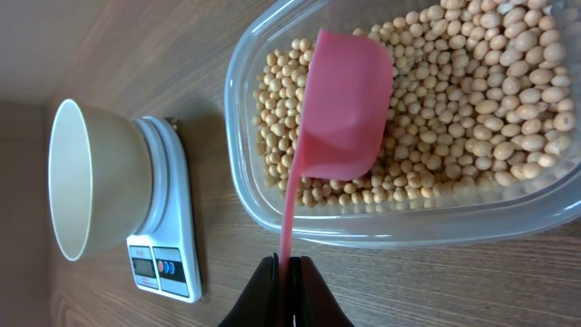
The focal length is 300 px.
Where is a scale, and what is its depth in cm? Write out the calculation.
Position in the image: (160, 243)
Edge pixels: (146, 117), (167, 296)
Size in pixels = √((167 − 146)² + (296 − 117)²) = 180 px
Actual size ≈ 21.0 cm
Depth = focal length × actual size / size in pixels = 300 × 21.0 / 180 = 35.0 cm
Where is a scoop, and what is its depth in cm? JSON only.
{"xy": [349, 81], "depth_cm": 11.8}
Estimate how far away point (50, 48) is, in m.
0.63
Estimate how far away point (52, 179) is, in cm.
35.6
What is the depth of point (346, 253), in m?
0.20
